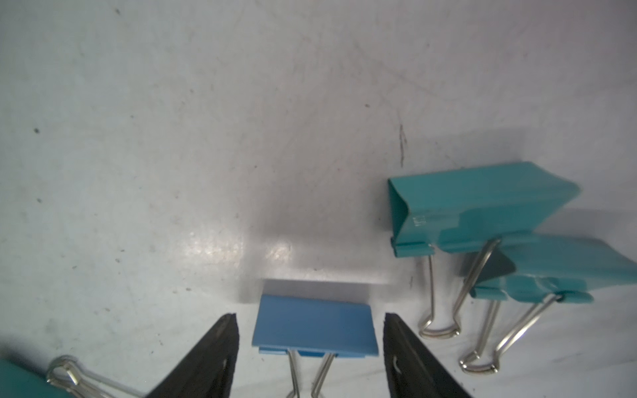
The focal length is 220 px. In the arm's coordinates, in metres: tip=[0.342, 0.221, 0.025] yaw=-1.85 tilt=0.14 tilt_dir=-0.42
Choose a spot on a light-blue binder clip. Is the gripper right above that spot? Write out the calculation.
Light-blue binder clip: pixel (315, 327)
Where the gripper would land: (311, 326)
Gap right in the picture: about 0.002 m
Gap up in the picture: about 0.002 m
Picture right, in the arm's axes = (cos(yaw), sin(yaw)) = (cos(-1.85), sin(-1.85)) = (-0.276, -0.961)
Picture up, in the arm's axes = (-sin(yaw), cos(yaw)) = (0.961, -0.276)
Move = gap right * picture right + gap up * picture up = 0.002 * (-0.276, -0.961) + 0.002 * (0.961, -0.276) = (0.001, -0.002) m
Target = tip + move = (0.342, 0.221) + (0.001, -0.002) = (0.343, 0.219) m
Length of the move = sqrt(0.001^2 + (-0.002)^2) = 0.002 m
Lined up (within 0.02 m)? 0.002 < 0.02, so yes
